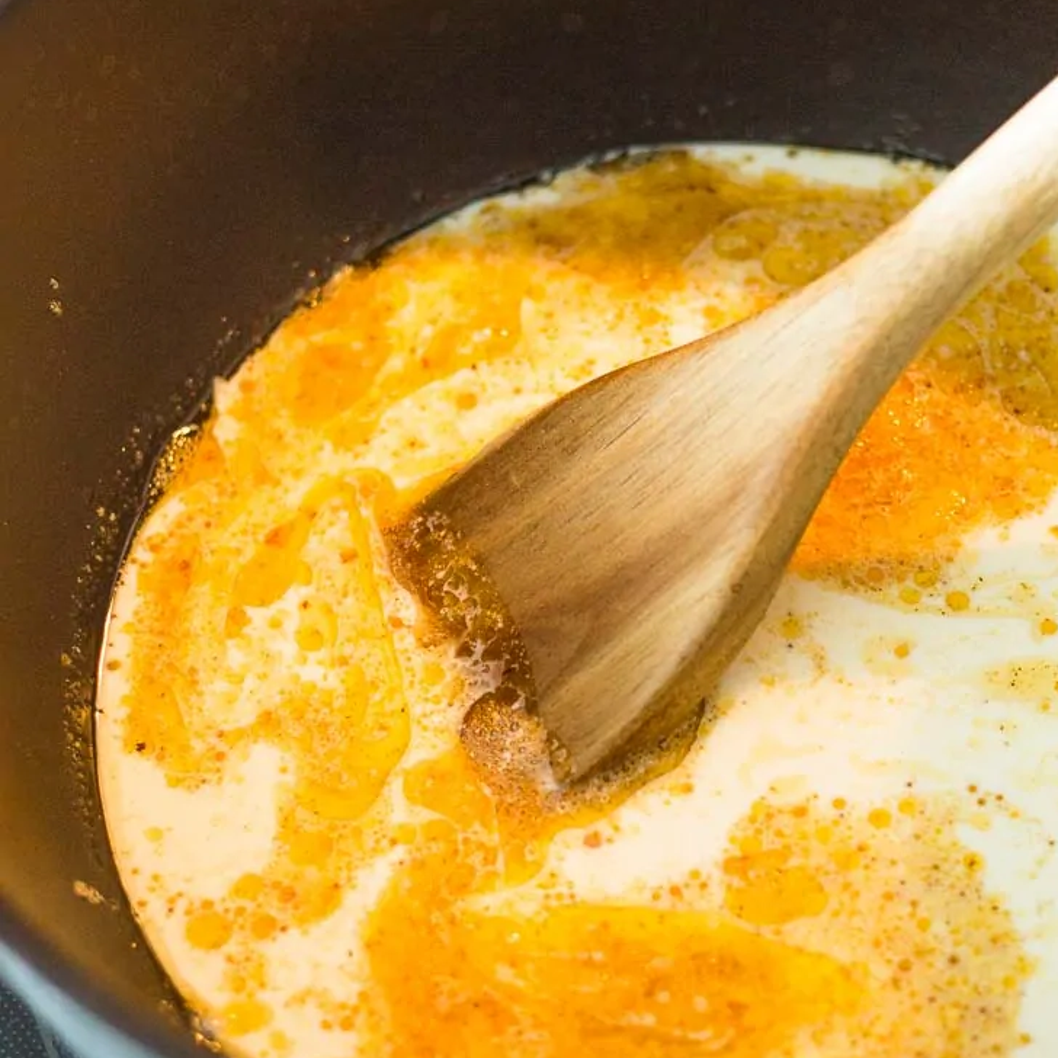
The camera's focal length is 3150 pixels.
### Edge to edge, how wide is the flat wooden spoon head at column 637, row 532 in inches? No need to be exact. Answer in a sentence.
My estimate is 2 in.

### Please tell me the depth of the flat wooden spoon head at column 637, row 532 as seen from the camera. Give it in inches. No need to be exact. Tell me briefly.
21 in, roughly.

